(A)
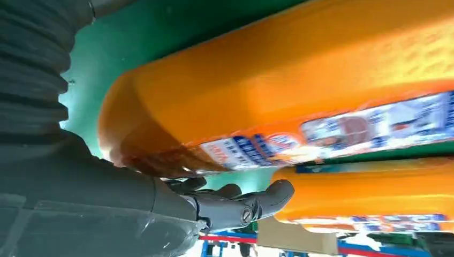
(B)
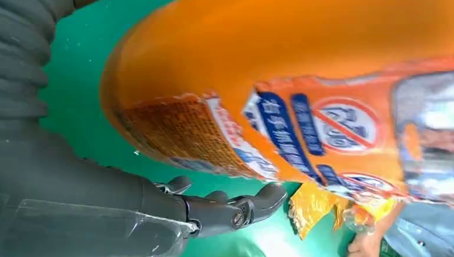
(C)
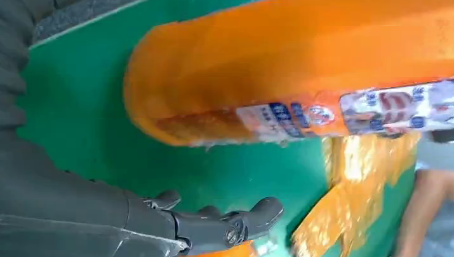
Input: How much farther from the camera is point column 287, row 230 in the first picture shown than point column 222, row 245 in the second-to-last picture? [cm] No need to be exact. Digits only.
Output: 43
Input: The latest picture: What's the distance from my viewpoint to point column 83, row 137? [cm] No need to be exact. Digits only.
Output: 19
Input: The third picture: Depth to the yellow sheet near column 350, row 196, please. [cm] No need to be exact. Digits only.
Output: 49
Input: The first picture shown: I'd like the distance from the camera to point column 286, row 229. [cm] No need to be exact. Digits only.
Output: 77
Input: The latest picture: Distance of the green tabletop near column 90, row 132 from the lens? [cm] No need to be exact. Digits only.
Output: 19
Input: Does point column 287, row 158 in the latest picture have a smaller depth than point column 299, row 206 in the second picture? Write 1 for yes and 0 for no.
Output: 1
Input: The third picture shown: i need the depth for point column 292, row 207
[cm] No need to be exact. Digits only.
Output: 38
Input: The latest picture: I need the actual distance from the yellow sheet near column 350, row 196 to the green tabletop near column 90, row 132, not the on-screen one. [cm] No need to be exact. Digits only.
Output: 45
